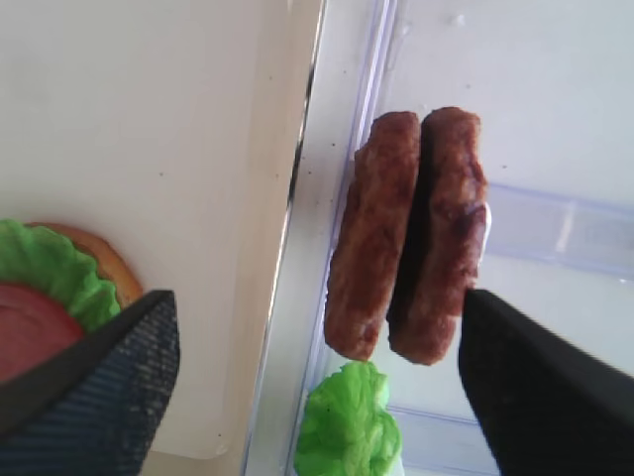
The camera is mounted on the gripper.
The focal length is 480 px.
* **the surface at (159, 149) depth from viewpoint (meters):** 0.223
* **proximity winner the surface at (158, 305) vs the meat patties located at (377, 228):** surface at (158, 305)
* **the surface at (213, 289) camera depth (meters):** 0.241
* **the surface at (141, 38) camera range (meters):** 0.210
